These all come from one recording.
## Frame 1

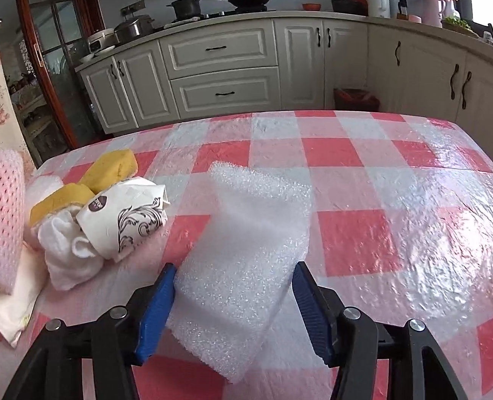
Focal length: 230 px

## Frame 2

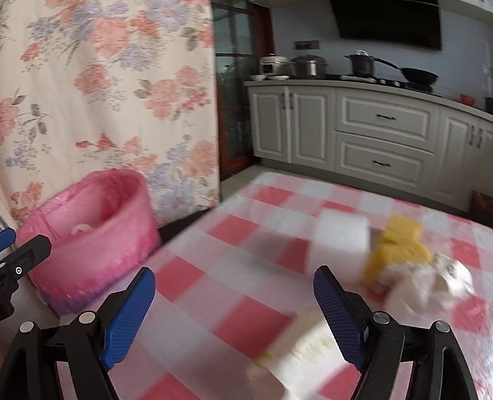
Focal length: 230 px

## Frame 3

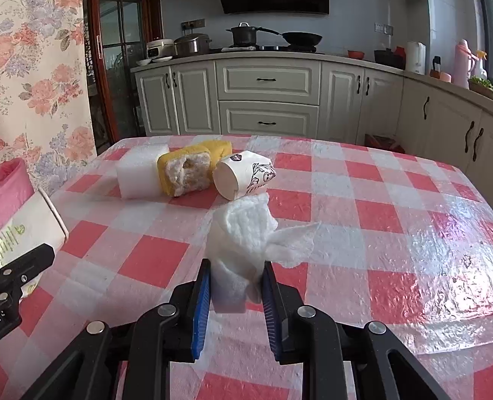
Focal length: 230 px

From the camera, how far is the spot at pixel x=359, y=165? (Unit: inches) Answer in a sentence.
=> The camera sees the spot at pixel x=359, y=165 at a depth of 13.8 in.
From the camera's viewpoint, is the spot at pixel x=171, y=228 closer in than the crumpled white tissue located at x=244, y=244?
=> no
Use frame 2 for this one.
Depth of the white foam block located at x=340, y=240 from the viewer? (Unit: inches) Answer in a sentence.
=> In camera coordinates, the white foam block located at x=340, y=240 has a depth of 8.6 in.
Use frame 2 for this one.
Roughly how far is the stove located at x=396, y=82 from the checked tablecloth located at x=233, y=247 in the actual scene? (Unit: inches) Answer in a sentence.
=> The distance separating the stove located at x=396, y=82 and the checked tablecloth located at x=233, y=247 is roughly 63.1 in.
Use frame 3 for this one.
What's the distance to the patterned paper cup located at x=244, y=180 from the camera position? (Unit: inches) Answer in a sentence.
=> As far as I can tell, the patterned paper cup located at x=244, y=180 is 9.8 in from the camera.
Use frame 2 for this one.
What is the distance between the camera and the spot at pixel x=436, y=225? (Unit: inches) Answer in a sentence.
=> The distance from the camera to the spot at pixel x=436, y=225 comes out to 11.2 in.
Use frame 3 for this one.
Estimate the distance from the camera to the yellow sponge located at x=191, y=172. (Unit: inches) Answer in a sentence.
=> Seen from the camera, the yellow sponge located at x=191, y=172 lies at a depth of 11.0 in.
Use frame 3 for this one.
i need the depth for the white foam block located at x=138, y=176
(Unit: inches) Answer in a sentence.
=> Looking through the camera, the white foam block located at x=138, y=176 is about 10.8 in away.
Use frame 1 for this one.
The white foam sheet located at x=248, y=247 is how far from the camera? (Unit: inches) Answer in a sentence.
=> The camera depth at the white foam sheet located at x=248, y=247 is 4.4 in.
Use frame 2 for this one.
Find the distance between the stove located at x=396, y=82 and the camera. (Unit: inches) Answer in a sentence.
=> Seen from the camera, the stove located at x=396, y=82 lies at a depth of 46.7 in.
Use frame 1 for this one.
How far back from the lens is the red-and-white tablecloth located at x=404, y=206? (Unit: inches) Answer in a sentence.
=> The depth of the red-and-white tablecloth located at x=404, y=206 is 6.6 in.
